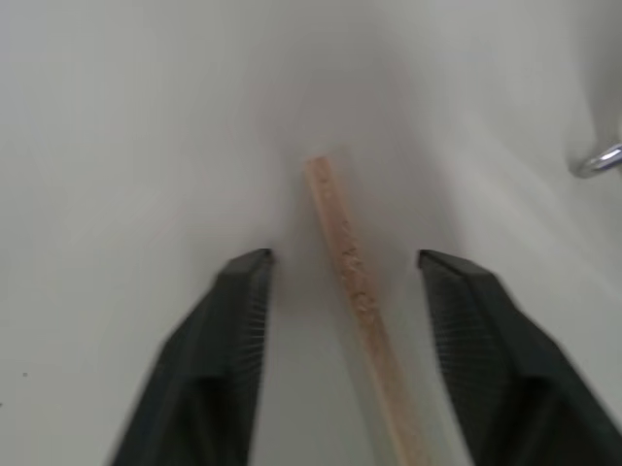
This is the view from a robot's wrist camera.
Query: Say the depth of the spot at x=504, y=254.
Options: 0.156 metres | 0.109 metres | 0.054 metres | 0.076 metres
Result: 0.109 metres
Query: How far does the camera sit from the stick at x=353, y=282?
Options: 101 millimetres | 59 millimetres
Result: 101 millimetres
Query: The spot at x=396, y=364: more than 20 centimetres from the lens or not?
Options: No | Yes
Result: No
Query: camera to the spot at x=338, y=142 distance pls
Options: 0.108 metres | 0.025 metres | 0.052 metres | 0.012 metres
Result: 0.108 metres
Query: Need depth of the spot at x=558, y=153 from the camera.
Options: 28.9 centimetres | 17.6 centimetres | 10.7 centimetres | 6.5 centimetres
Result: 10.7 centimetres
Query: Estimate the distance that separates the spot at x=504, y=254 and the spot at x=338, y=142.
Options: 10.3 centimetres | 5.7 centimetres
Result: 5.7 centimetres
